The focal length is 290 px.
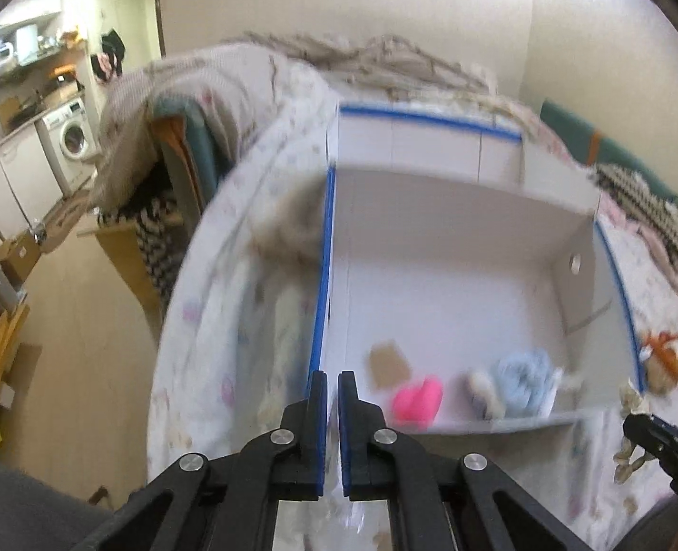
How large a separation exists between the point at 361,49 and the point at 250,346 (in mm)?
1450

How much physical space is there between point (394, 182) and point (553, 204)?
19.2 centimetres

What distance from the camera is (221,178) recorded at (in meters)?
0.535

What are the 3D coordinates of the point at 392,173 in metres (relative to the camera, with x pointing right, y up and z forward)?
(0.052, 0.099, 0.270)

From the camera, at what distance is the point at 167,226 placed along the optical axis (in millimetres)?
583

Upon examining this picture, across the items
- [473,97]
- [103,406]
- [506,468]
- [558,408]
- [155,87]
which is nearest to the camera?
[506,468]

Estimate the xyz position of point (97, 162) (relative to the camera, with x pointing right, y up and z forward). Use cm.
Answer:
(-61.6, 31.4, 52.5)

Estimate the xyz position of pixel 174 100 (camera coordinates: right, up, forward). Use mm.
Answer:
(-265, 297, 364)

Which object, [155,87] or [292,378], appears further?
[155,87]

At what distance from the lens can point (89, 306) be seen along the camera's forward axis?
90.6 centimetres

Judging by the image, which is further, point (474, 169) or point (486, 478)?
point (474, 169)

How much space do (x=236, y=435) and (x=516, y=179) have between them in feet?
1.918

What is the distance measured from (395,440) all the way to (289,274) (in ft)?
1.030

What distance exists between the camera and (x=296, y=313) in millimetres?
332

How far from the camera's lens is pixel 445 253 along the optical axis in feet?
1.195

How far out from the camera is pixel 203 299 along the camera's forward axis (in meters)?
0.322

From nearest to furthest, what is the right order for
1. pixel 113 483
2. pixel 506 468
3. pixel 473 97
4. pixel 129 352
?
1. pixel 506 468
2. pixel 113 483
3. pixel 129 352
4. pixel 473 97

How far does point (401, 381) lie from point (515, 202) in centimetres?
23.1

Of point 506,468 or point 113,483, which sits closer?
point 506,468

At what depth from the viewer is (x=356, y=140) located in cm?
45.2

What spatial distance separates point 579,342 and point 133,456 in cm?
104.7

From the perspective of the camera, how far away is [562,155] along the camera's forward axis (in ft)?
2.503

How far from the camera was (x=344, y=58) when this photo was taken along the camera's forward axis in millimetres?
1146
